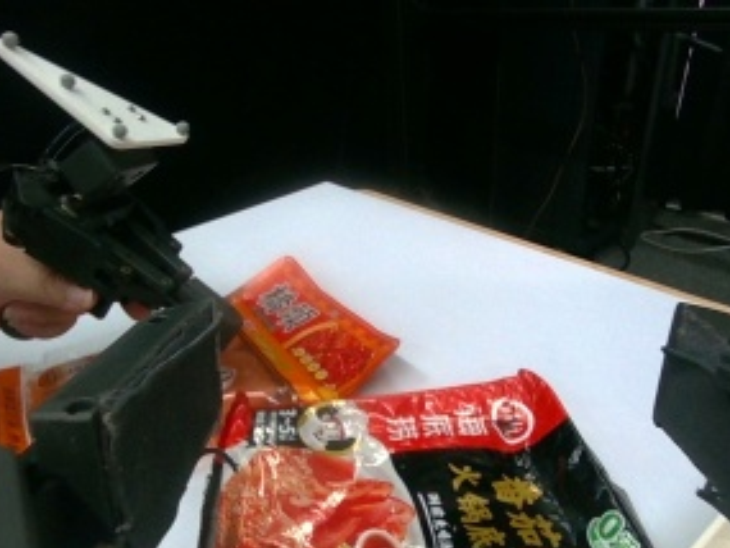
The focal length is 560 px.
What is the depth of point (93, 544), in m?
0.067
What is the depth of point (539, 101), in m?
1.446
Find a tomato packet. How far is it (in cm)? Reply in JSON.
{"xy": [426, 500], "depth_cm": 27.6}
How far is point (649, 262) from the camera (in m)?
1.806
